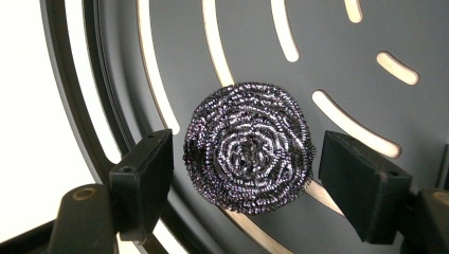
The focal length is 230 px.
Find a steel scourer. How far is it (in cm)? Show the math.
Pixel: (247, 155)
Opposite edges: (226, 86), (268, 211)
Size in pixels = sqrt((268 - 226)^2 + (211 - 86)^2) = 132 px
Actual size: about 5.6 cm
Depth = focal length * actual size / size in pixels = 230 * 5.6 / 132 = 9.8 cm
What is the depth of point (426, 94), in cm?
12.5
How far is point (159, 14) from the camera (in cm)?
13.9
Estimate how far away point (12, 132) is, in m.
0.150
